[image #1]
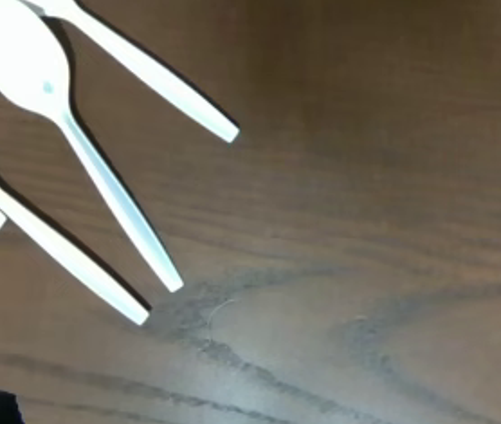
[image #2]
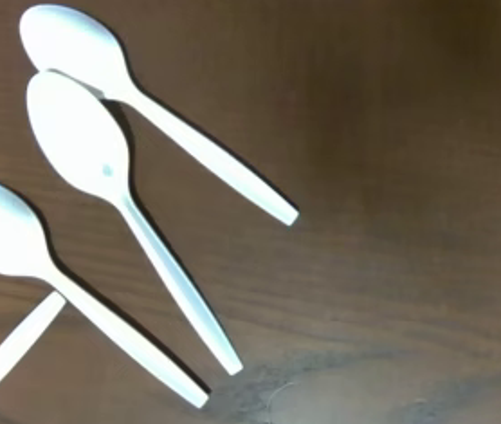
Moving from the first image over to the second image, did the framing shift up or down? up
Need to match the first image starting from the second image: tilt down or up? down
